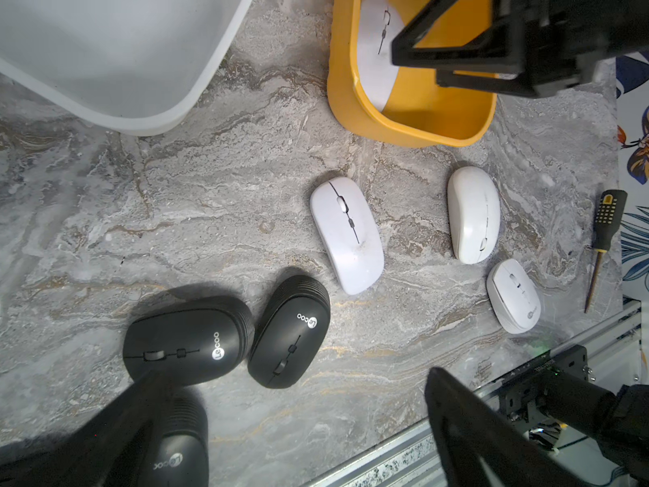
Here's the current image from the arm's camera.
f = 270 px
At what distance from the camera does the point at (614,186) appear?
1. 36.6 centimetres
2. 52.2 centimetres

2.

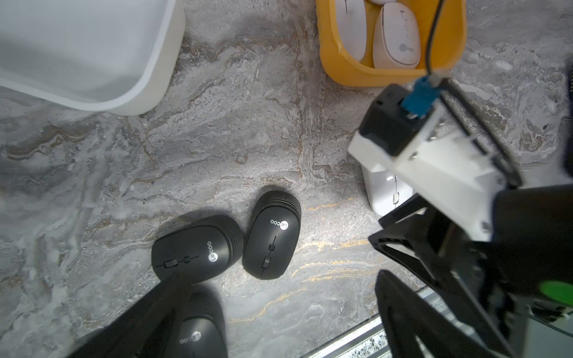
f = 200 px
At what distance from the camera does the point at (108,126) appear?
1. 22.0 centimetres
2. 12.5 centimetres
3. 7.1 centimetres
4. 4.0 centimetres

1.

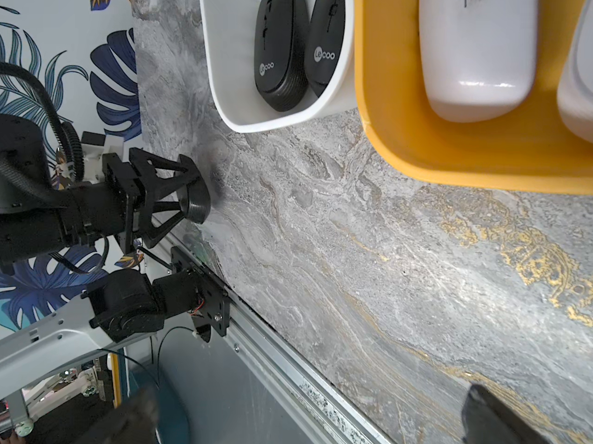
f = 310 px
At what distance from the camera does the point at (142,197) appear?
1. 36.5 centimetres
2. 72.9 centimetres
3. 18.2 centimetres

1.

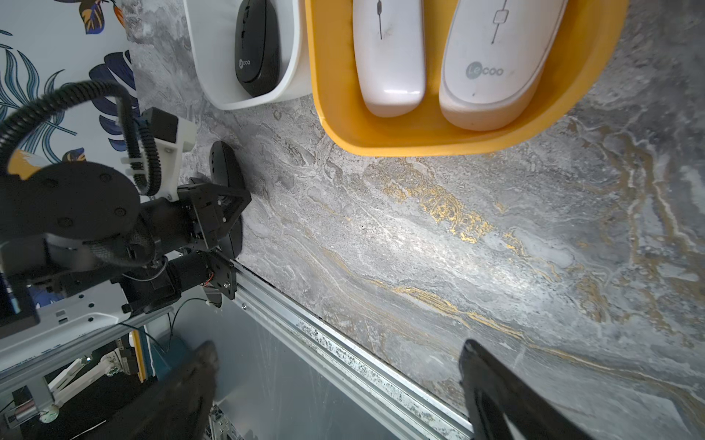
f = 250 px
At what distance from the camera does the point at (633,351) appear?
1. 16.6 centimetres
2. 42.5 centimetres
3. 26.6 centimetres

1.

